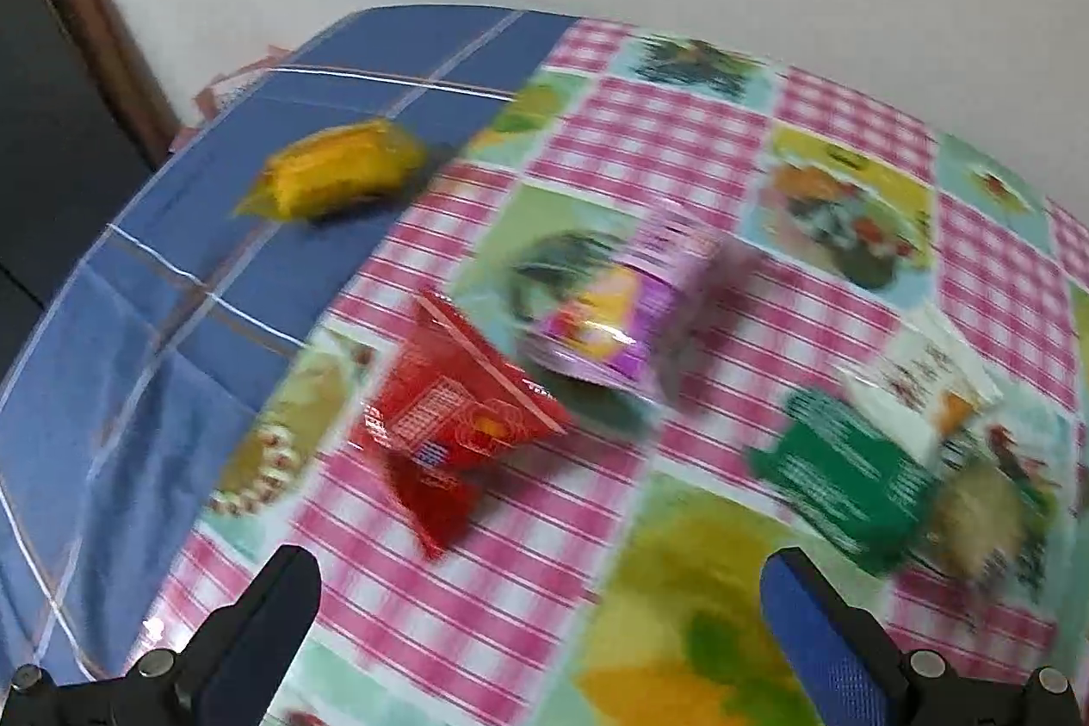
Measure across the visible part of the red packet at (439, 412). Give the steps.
Physical size ≈ 5.7 cm
Opposite edges: (385, 468), (499, 351)
Apparent size = √((499 − 385)² + (468 − 351)²) = 163 px
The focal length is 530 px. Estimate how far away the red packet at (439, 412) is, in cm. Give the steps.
Depth = focal length × physical size / apparent size = 530 × 5.7 / 163 = 18.5 cm
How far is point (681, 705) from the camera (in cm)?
16.6
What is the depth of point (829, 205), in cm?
25.7
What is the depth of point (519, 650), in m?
0.18
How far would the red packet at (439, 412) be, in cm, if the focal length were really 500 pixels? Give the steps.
Depth = focal length × physical size / apparent size = 500 × 5.7 / 163 = 17.5 cm
